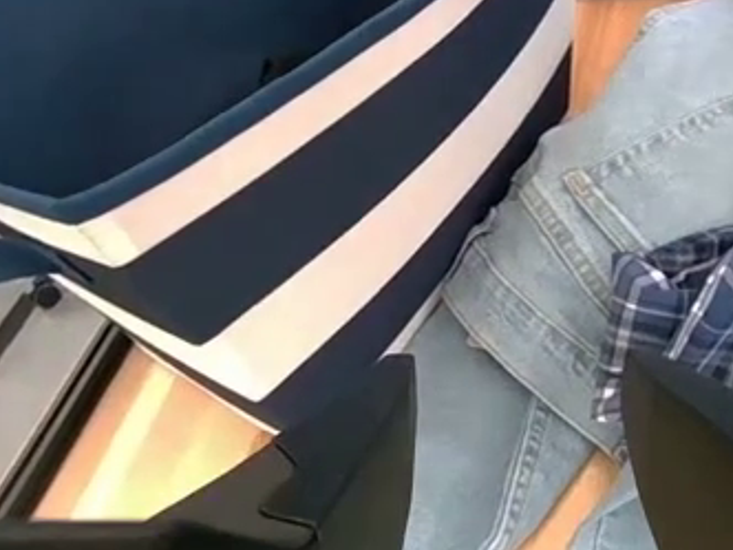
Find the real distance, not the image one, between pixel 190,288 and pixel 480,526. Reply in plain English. The distance separating pixel 190,288 and pixel 480,526 is roughly 22.8 cm.
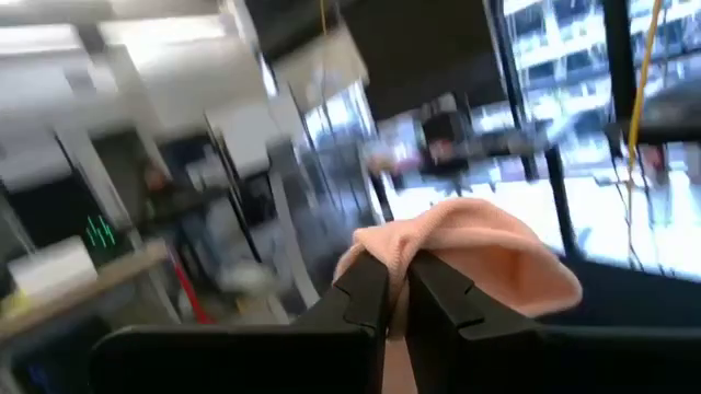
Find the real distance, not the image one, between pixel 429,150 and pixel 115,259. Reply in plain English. The distance separating pixel 429,150 and pixel 115,259 is roughly 291.8 cm.
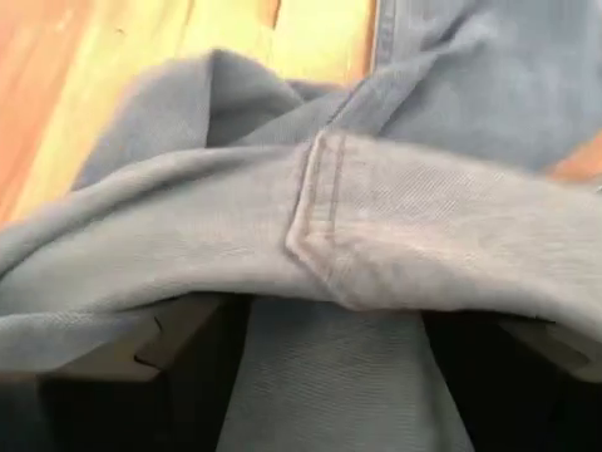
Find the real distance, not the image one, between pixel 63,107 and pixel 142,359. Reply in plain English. The distance separating pixel 63,107 and pixel 142,359 is roughly 16.2 cm.
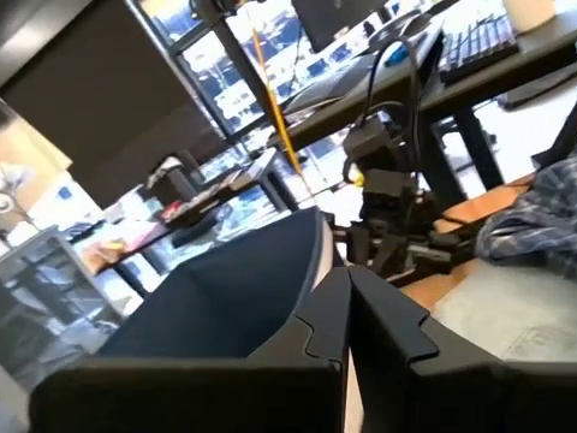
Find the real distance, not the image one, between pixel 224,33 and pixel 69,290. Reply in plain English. The distance separating pixel 224,33 and pixel 69,290 is roughly 107.4 cm.
